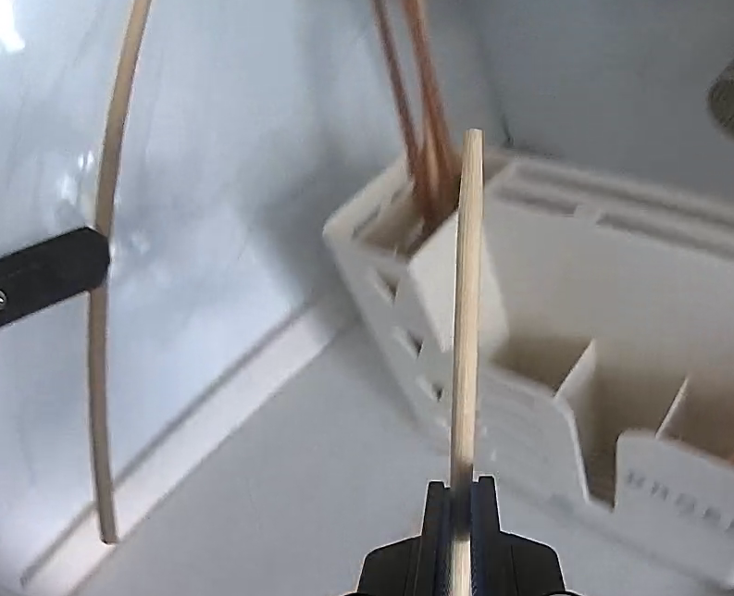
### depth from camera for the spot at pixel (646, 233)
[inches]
Approx. 7.0 inches

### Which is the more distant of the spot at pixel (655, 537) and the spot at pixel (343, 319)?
The spot at pixel (343, 319)

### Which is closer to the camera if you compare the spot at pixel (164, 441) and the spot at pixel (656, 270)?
The spot at pixel (656, 270)

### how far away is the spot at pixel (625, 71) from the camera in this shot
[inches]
Approx. 12.9 inches

